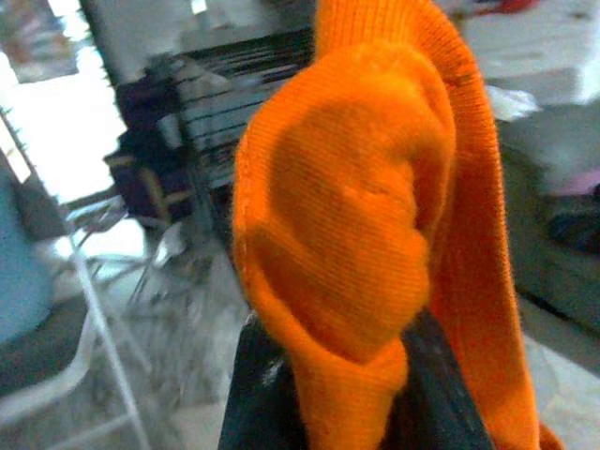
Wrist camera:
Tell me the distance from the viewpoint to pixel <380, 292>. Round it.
About 5 centimeters.
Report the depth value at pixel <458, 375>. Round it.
About 7 centimeters.
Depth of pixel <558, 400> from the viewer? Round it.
About 89 centimeters.
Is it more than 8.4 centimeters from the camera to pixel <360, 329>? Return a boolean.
False
